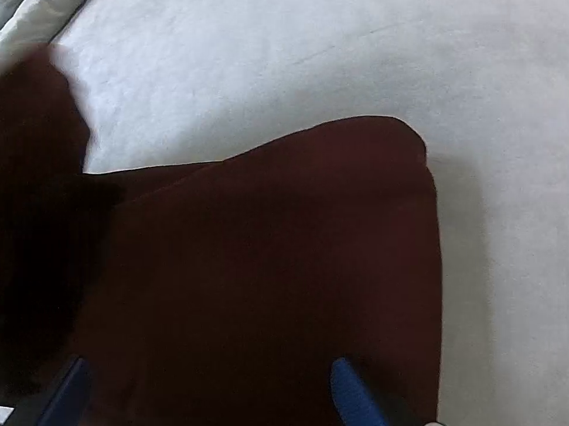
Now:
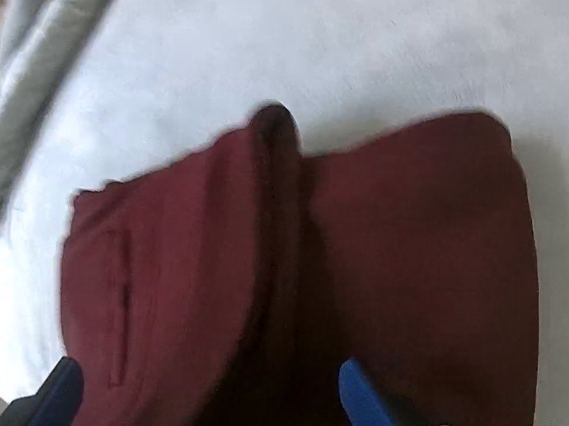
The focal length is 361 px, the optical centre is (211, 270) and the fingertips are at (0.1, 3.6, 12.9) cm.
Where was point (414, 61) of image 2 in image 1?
[343, 82]
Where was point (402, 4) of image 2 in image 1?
[346, 31]
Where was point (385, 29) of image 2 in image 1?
[324, 53]
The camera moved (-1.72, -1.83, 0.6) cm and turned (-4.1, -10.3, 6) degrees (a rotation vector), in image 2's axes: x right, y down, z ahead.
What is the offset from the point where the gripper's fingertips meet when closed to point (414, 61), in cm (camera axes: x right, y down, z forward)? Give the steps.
In image 1: (343, 82)
Lens distortion: too large to triangulate
Depth by eye ≈ 16.3 cm
Right of the camera ≈ 12.1 cm
Down from the camera ≈ -12.6 cm
From the fingertips = (right, down, depth) - fingertips = (12.1, -12.6, 16.3) - (0.1, 3.6, 12.9) = (12.0, -16.2, 3.4) cm
Between the fingers? no
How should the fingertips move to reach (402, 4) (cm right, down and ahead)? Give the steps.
In image 1: (346, 31)
Lens distortion: too large to triangulate
Depth by eye ≈ 16.7 cm
Right of the camera ≈ 12.9 cm
Down from the camera ≈ -18.0 cm
From the fingertips = (right, down, depth) - fingertips = (12.9, -18.0, 16.7) - (0.1, 3.6, 12.9) = (12.8, -21.6, 3.8) cm
Between the fingers? no
